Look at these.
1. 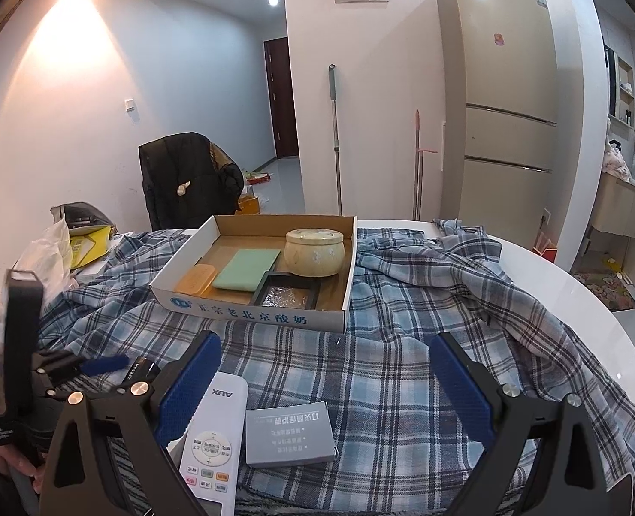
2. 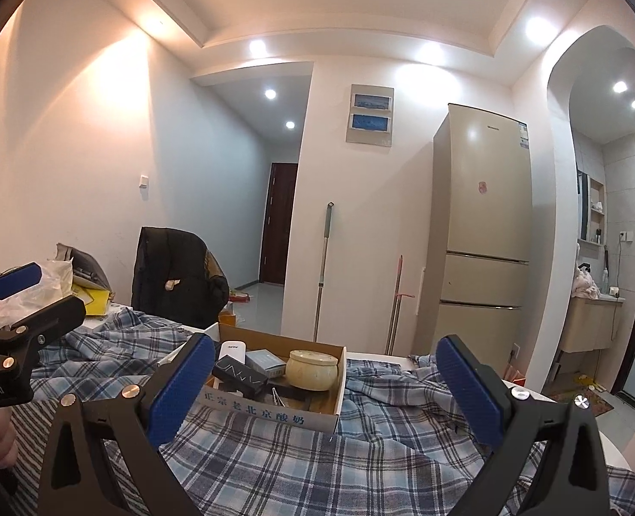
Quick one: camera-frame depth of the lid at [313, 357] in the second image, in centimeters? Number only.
33.7
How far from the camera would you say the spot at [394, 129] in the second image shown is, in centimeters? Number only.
165.8
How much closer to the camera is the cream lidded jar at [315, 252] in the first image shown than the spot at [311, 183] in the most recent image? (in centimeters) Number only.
149.3
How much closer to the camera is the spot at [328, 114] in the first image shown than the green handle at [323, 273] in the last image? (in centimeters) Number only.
30.4
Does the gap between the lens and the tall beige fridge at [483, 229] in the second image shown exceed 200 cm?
no
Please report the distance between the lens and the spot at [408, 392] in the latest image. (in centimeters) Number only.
31.9
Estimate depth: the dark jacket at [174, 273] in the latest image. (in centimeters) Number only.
142.1
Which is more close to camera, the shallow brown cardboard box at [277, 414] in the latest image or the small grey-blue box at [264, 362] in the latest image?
shallow brown cardboard box
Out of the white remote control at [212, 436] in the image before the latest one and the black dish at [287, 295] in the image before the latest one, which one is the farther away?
black dish
